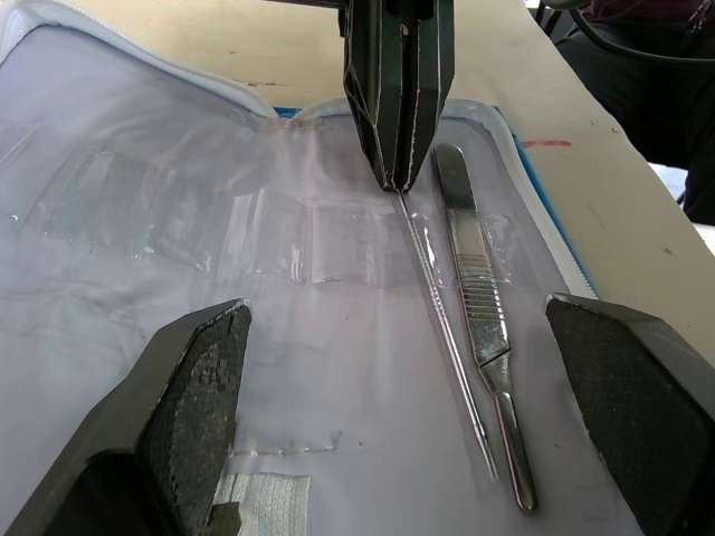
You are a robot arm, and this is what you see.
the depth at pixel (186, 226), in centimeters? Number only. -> 11.5
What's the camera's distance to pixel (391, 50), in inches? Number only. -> 4.8
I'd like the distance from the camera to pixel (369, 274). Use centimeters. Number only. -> 11.1
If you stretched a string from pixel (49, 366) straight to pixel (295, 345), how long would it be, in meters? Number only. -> 0.048
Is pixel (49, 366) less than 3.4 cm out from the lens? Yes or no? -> no
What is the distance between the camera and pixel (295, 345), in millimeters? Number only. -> 98
